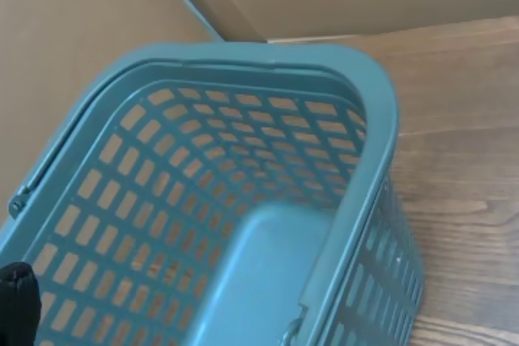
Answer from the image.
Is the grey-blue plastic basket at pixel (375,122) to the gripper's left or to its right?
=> right
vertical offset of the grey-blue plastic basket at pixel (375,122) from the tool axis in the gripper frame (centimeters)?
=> Move 4.0 cm down.
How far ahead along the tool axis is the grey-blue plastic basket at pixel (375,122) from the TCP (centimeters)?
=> 15.9 cm along the approach axis.
